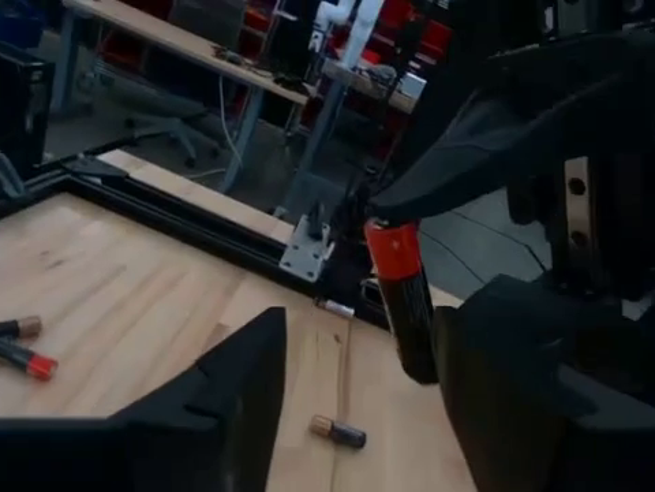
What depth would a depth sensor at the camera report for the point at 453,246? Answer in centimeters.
Looks like 345.6 cm.
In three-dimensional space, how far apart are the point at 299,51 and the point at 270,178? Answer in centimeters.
About 95.2 cm, straight-line.
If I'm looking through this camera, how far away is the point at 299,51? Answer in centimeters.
Roughly 318.4 cm.
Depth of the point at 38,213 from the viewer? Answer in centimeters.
Estimated at 48.1 cm.
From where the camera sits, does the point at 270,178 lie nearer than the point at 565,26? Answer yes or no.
No
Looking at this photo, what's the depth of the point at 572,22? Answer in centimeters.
About 14.0 cm from the camera.
